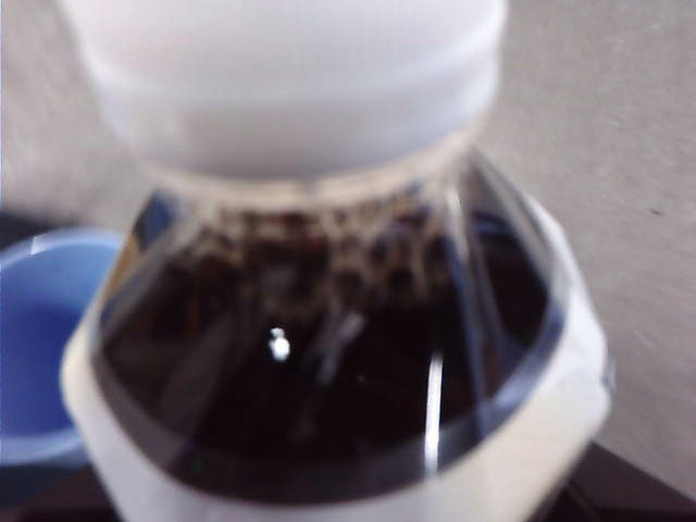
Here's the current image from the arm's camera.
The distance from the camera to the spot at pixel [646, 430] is 27 cm.
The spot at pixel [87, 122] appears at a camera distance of 37 cm.
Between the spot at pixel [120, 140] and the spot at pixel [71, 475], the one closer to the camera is the spot at pixel [71, 475].
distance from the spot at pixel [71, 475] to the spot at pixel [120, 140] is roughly 33 cm
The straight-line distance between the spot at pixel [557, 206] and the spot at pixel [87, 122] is 34 cm.
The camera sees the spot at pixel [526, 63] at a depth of 41 cm.
